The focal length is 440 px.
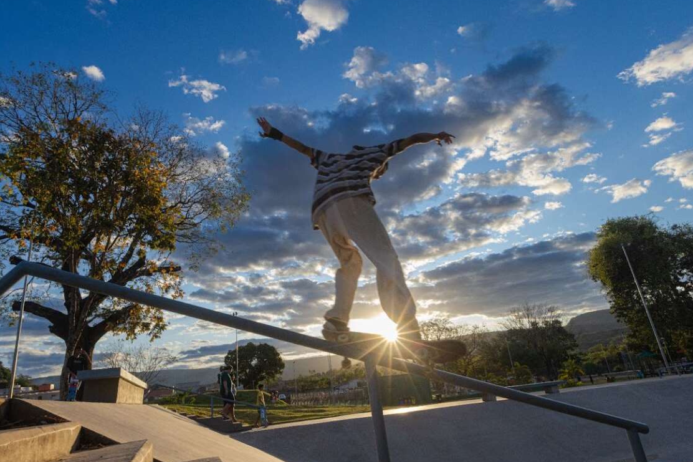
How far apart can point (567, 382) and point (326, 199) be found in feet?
94.2

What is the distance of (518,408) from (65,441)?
26.4 ft

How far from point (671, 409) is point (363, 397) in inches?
809

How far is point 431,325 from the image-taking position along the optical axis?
43511 mm

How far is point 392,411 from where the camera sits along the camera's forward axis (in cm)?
886

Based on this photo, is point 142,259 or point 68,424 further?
point 142,259

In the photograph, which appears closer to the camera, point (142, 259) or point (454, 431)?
point (454, 431)

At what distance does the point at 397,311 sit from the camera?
273 cm

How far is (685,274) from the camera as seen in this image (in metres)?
41.0

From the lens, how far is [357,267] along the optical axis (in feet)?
10.1

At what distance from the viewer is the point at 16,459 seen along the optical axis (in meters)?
1.52

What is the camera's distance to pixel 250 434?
7337 mm

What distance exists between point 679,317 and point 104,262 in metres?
43.9

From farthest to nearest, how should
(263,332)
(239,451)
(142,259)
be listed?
1. (142,259)
2. (239,451)
3. (263,332)

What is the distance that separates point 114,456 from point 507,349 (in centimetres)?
5694

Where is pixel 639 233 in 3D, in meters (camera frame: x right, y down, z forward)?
(25.89, 0.23, 41.73)

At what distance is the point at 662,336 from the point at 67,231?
152 ft

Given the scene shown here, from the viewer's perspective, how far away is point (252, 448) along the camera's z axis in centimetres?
596

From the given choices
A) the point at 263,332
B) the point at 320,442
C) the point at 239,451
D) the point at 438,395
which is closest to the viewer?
the point at 263,332

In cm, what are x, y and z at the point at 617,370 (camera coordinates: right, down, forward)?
(2826, 1475, 4907)

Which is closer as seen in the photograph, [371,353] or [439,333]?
[371,353]

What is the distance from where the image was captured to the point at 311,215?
10.3ft

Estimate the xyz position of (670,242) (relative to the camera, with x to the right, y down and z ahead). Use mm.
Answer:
(27803, 977, 40654)
